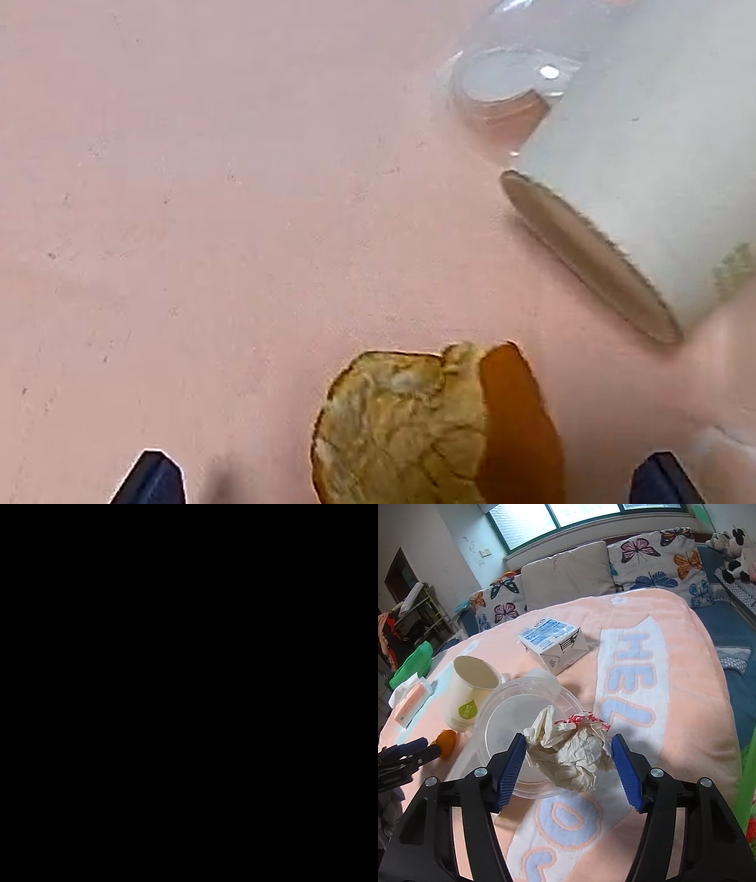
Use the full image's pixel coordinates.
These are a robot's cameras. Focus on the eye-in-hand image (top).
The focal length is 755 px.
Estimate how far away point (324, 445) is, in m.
0.13
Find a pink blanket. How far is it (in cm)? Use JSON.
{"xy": [159, 50], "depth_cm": 22.0}
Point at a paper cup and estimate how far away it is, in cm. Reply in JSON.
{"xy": [720, 105], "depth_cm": 13.0}
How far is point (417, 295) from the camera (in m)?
0.17
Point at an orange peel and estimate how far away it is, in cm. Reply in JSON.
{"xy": [440, 466], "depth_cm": 12.2}
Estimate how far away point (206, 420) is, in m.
0.15
